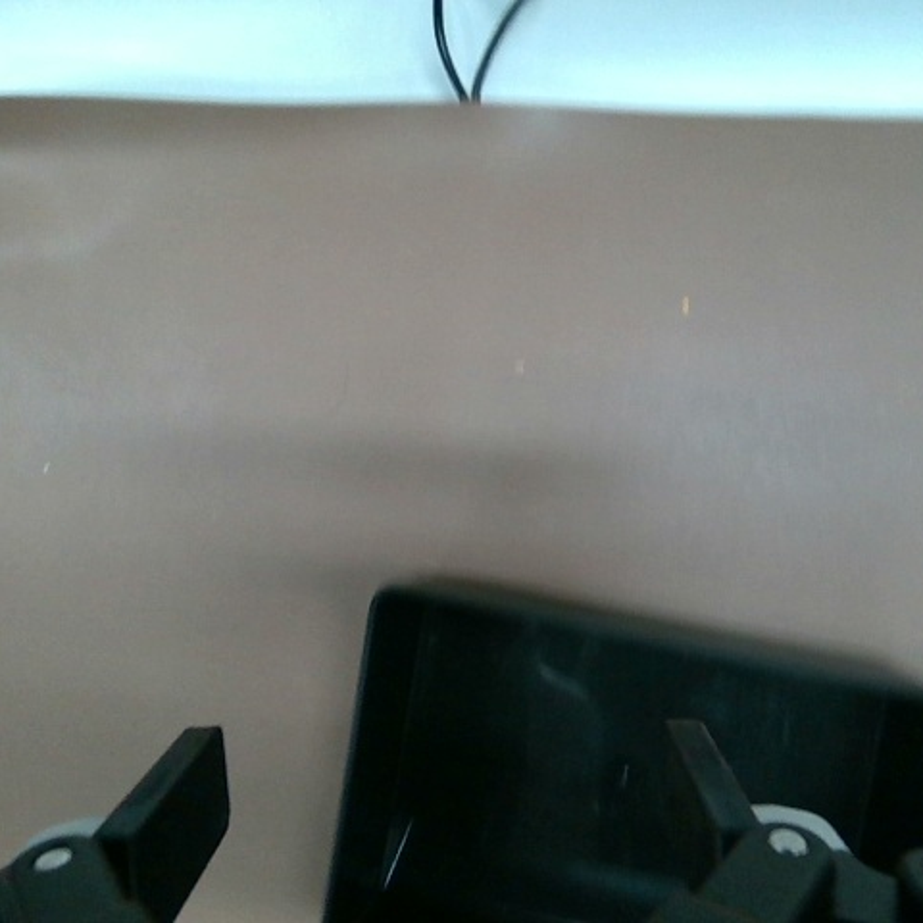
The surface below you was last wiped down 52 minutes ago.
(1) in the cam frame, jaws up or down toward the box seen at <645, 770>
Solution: Go down.
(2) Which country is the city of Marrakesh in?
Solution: Marrakesh is in Morocco.
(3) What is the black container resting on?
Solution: The black container is resting on the brownish-grey surface.
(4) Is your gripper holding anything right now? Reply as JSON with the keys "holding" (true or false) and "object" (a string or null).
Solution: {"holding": false, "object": null}
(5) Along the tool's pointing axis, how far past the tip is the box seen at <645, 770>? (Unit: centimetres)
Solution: Estimated 30.2 centimeters.
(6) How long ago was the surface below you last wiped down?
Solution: It was last wiped down 52 minutes ago.
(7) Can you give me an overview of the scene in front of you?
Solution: I'm looking down at a plain brownish-grey surface, with a black tray-like container towards the lower right and my two dark gripper fingers at the bottom. Beyond the far edge of the surface is a bright, pale bluish area with thin black cable visible against it. A few tiny light specks are scattered on the surface.
